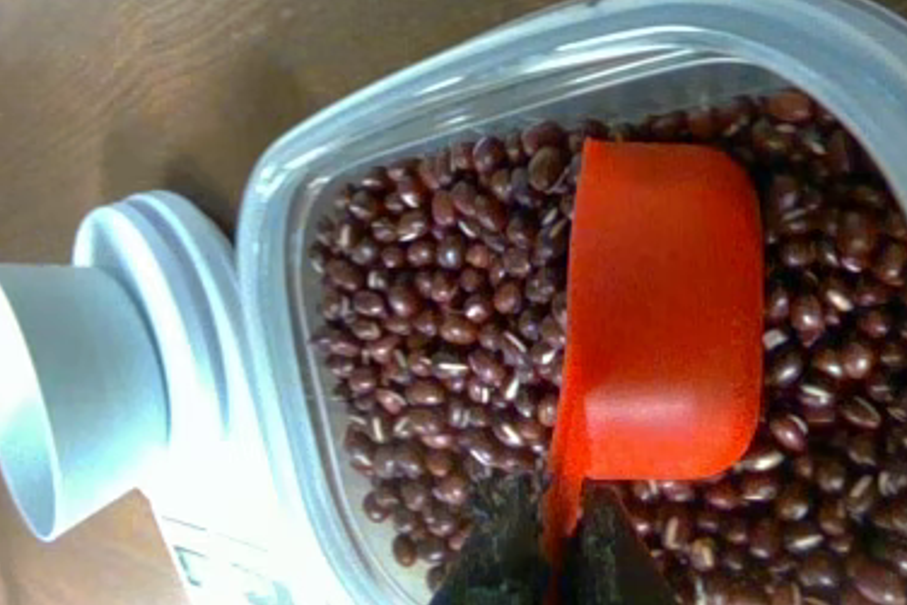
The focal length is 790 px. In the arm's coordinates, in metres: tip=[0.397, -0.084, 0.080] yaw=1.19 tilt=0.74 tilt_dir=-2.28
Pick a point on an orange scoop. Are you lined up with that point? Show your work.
Orange scoop: pixel (664, 266)
Where the gripper would land if lowered vertically: (772, 393)
Gap right in the image ≈ -0.008 m
Gap up in the image ≈ 0.025 m
Image right, in the arm's axes = (cos(yaw), sin(yaw)) = (cos(1.19), sin(1.19)) = (0.372, 0.928)
Image up, in the arm's axes = (-sin(yaw), cos(yaw)) = (-0.928, 0.372)
Move = gap right * image right + gap up * image up = -0.008 * (0.372, 0.928) + 0.025 * (-0.928, 0.372) = (-0.026, 0.002) m
New position = tip + move = (0.397, -0.084) + (-0.026, 0.002) = (0.371, -0.082) m
Length of the move = sqrt((-0.026)^2 + 0.002^2) = 0.026 m
Lined up (within 0.02 m)? 0.026 >= 0.02, so no
